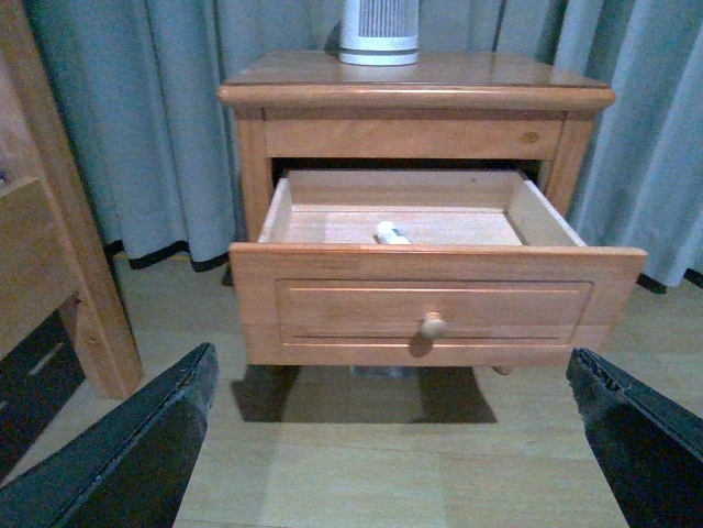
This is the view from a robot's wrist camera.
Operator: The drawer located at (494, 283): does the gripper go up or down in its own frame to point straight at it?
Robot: Down.
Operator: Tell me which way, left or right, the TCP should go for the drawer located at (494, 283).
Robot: Right.
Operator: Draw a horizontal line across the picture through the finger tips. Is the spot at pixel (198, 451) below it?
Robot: Yes.
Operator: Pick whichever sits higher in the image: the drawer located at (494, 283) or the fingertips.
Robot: The drawer located at (494, 283).
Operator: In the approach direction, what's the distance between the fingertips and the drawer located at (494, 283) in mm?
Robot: 274 mm.
